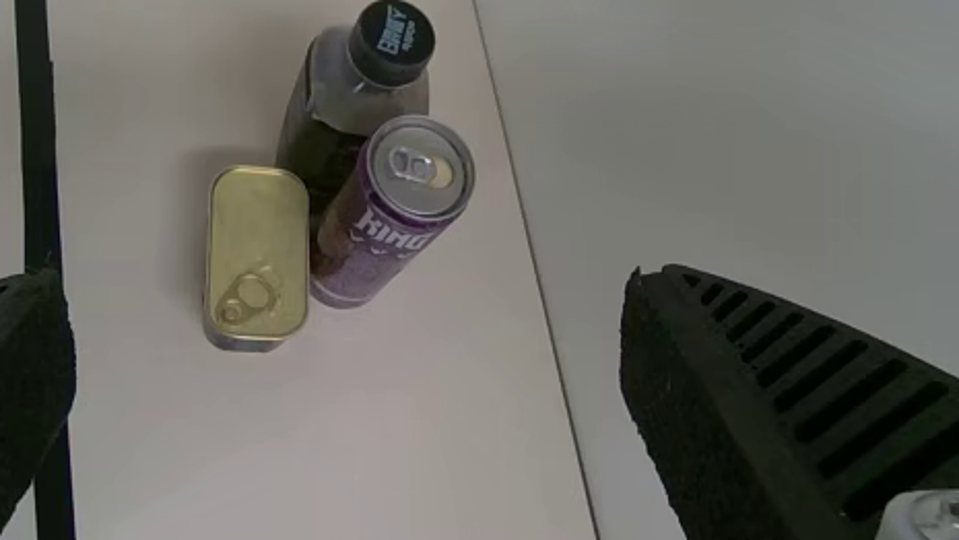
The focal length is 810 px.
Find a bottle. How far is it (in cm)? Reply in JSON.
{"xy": [359, 81], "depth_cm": 40.2}
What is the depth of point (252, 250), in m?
0.452
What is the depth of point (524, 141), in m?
0.572
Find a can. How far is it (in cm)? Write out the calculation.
Position in the image: (407, 190)
Endpoints: (349, 179), (421, 251)
Apparent size = √((421 − 349)² + (251 − 179)²) = 102 px
True size ≈ 5.0 cm
Distance from the camera = focal length × true size ÷ apparent size = 810 × 5.0 ÷ 102 = 39.7 cm
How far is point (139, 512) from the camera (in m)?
0.429
